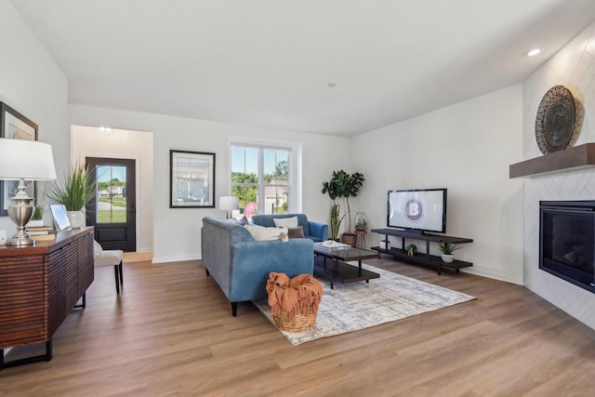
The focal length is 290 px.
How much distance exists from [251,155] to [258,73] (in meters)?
2.85

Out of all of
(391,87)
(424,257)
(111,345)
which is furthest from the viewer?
(424,257)

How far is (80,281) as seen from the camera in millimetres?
2482

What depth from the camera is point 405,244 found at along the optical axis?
5.34 metres

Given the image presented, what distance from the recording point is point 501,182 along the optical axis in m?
3.92

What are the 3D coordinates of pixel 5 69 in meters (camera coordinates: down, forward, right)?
(-0.94, 2.12, -2.13)

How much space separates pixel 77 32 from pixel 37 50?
468 millimetres

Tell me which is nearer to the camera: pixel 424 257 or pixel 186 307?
pixel 186 307

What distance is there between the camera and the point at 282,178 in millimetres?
6496

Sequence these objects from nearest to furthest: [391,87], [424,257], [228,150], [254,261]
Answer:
[254,261]
[391,87]
[424,257]
[228,150]

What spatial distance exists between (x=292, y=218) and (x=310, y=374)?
3.75 m

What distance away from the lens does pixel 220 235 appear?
3.11m

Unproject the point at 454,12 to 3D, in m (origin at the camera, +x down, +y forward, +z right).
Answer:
(-1.45, 2.27, 1.22)

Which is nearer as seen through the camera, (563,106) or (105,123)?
(563,106)

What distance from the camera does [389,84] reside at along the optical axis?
3703mm

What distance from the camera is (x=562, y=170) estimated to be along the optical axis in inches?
113

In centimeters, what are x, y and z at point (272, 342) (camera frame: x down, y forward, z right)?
(110, 223, -19)

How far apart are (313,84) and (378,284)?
2.68 meters

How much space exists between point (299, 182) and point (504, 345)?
4.79 m

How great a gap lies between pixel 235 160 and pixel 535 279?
5100 mm

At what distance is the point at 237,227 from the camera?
2809mm

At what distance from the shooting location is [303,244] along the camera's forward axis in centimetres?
296

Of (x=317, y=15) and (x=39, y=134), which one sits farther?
(x=39, y=134)
